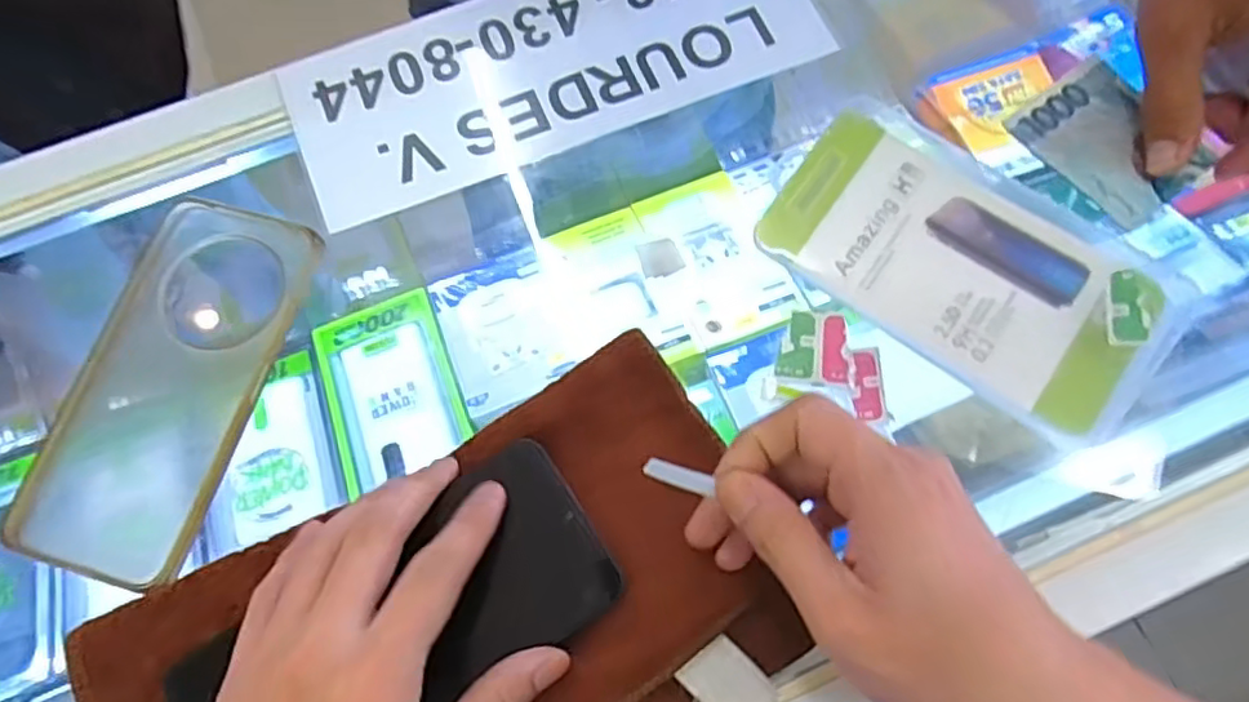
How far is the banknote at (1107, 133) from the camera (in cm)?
37.6
